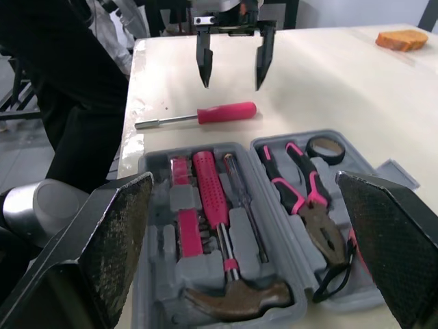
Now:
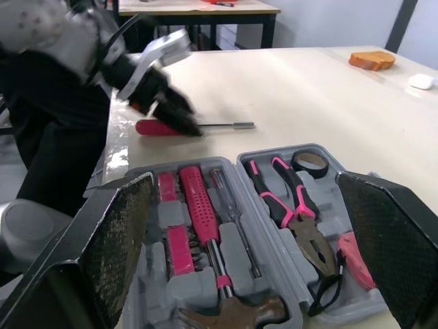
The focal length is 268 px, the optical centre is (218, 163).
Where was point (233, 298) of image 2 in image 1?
[239, 281]
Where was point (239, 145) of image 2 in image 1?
[253, 130]
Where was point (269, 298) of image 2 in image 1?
[274, 283]
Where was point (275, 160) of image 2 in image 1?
[289, 146]
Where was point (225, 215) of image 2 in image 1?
[236, 200]
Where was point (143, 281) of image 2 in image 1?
[154, 261]
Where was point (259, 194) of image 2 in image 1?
[271, 180]
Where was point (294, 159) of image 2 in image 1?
[309, 145]
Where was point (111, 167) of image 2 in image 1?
[127, 151]
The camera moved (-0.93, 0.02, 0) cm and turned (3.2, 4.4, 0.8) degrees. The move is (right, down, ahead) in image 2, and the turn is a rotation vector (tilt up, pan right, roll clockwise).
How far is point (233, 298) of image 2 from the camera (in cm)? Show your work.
Match in image 1: (239, 281)
Lens distortion: small
Without the rotation = (239, 281) rotated by (-3.2, -4.4, -0.8) degrees = (220, 299)
Shift in x = 220 − 233 = -13 px
Pixels from centre = 220 − 218 = 2 px
Depth = (focal length × move right − pixels from centre × move ahead) ÷ shift = (268 × (-0.93) − 2 × 0) ÷ (-13) = (-249.24 − 0) ÷ (-13) = -249.24 ÷ (-13) = 19.2 cm
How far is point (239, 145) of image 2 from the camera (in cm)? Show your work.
Match in image 1: (253, 130)
Lens distortion: small
Without the rotation = (253, 130) rotated by (-3.2, -4.4, -0.8) degrees = (232, 145)
Shift in x = 232 − 239 = -7 px, too small to triangulate
Depth ≈ 36.6 cm
